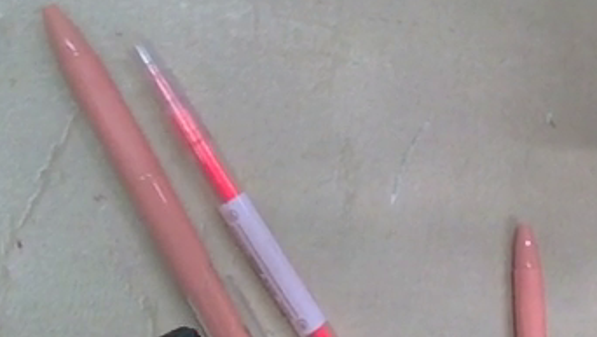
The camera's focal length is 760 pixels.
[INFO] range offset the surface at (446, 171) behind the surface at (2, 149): 4.1 centimeters.
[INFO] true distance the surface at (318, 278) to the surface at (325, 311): 1.1 centimeters.
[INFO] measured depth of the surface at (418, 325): 26.2 centimeters.
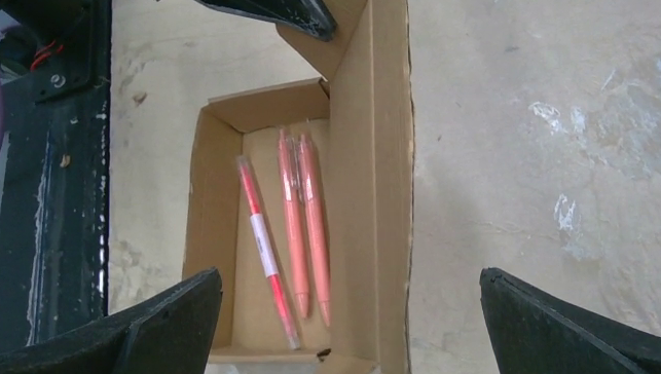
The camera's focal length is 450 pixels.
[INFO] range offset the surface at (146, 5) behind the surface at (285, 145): 13.5 centimeters.
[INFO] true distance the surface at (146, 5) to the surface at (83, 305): 32.2 centimeters.
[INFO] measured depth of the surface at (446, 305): 29.2 centimeters.
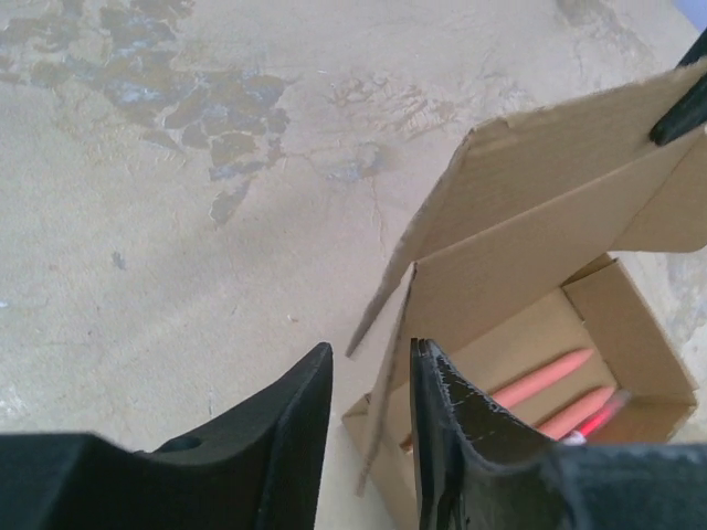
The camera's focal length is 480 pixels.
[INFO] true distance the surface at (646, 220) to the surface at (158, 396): 26.2 centimeters.
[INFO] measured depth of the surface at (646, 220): 23.4 centimeters.
